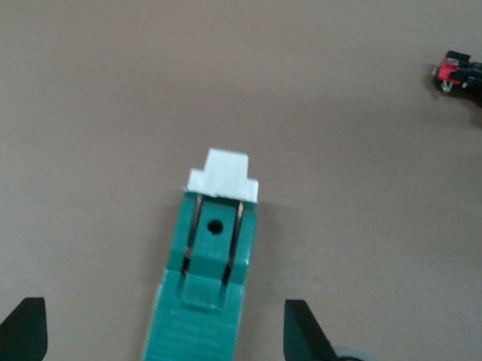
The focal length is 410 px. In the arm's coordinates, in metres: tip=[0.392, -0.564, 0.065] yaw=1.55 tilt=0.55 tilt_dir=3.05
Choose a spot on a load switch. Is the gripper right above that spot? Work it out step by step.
Load switch: pixel (206, 312)
Going straight down, the gripper lands at: (167, 332)
Gap right in the image: about 0.020 m
Gap up in the image: about 0.009 m
Image right, in the arm's axes = (cos(yaw), sin(yaw)) = (cos(1.55), sin(1.55)) = (0.021, 1.000)
Image up, in the arm's axes = (-sin(yaw), cos(yaw)) = (-1.000, 0.021)
Move = gap right * image right + gap up * image up = 0.020 * (0.021, 1.000) + 0.009 * (-1.000, 0.021) = (-0.009, 0.020) m
New position = tip + move = (0.392, -0.564) + (-0.009, 0.020) = (0.383, -0.544) m
Length of the move = sqrt((-0.009)^2 + 0.020^2) = 0.022 m
Lined up (within 0.02 m)? 0.022 >= 0.02, so no
